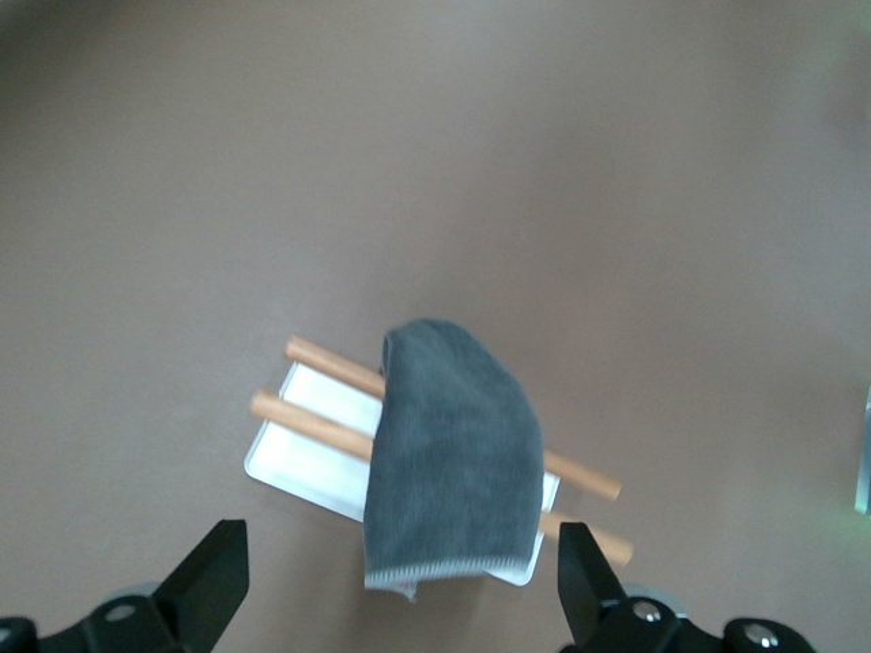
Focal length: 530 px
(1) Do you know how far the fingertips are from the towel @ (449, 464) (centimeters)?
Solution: 12.0 cm
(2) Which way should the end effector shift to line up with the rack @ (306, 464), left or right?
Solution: left
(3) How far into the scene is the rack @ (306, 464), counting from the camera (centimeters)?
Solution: 39.9 cm
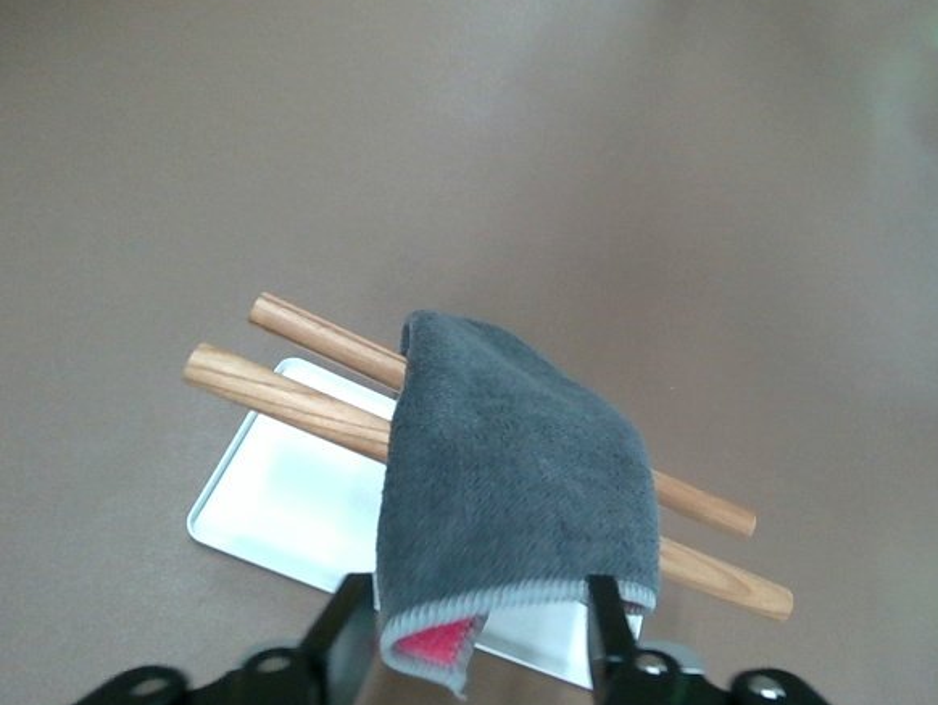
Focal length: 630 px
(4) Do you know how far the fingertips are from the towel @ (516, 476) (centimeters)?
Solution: 4.4 cm
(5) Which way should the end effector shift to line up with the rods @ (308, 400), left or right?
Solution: left
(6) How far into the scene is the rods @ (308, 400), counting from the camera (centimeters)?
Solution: 21.2 cm
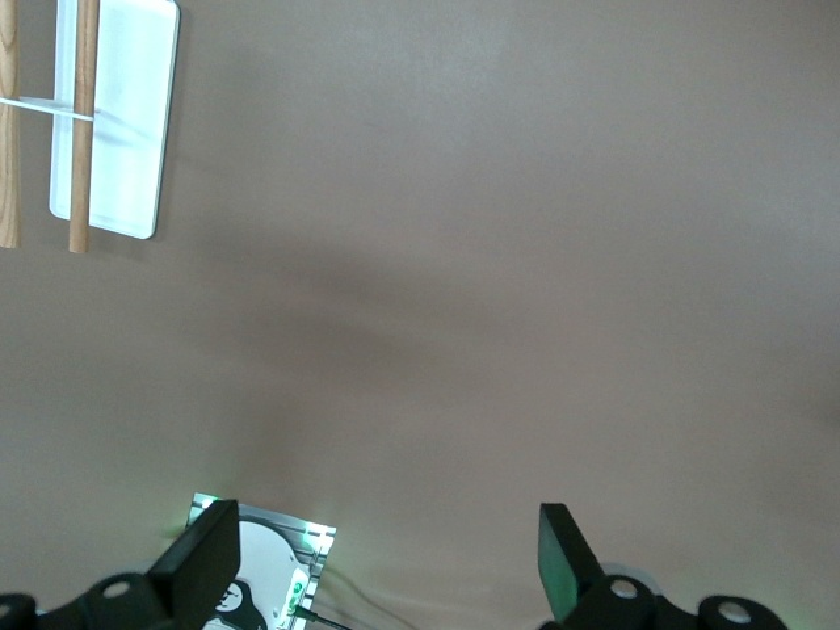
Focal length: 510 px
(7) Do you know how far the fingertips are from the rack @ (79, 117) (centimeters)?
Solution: 43.5 cm
